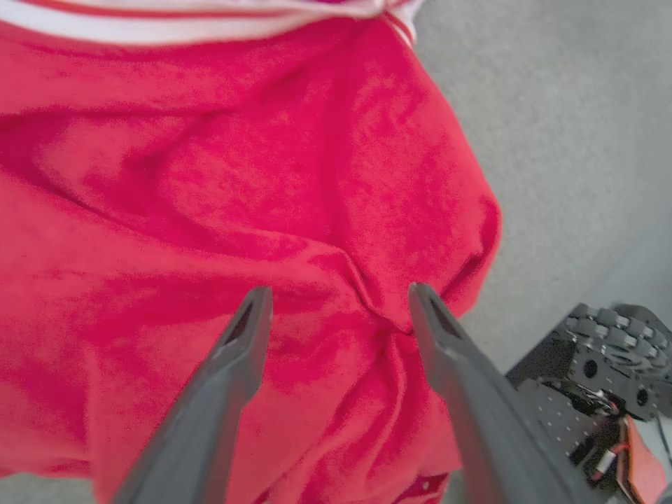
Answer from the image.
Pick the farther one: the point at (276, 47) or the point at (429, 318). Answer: the point at (276, 47)
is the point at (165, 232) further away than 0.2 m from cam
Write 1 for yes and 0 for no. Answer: 0
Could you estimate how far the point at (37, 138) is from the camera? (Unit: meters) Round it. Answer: 0.13 m
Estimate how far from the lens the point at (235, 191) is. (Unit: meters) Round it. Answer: 0.15 m
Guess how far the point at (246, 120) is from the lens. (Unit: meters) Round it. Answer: 0.15 m
